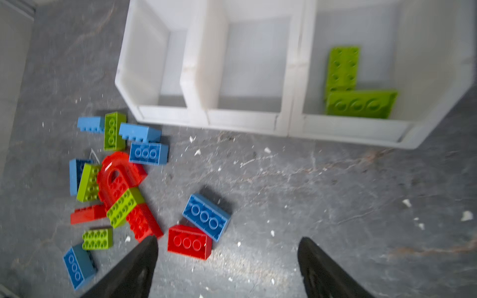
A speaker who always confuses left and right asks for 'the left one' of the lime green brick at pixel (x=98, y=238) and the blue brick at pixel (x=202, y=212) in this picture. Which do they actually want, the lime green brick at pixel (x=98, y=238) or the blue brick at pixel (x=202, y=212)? The blue brick.
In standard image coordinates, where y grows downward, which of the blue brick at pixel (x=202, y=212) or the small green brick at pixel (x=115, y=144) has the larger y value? The blue brick.
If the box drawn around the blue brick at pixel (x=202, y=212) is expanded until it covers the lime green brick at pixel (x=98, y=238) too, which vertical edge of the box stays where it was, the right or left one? Right.
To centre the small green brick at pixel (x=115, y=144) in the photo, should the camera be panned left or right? Left.
